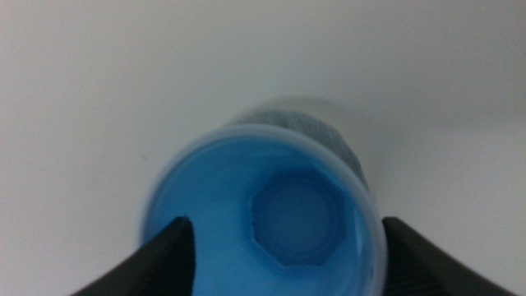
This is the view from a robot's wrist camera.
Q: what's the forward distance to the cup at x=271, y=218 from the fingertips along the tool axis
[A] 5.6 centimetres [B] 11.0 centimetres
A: A
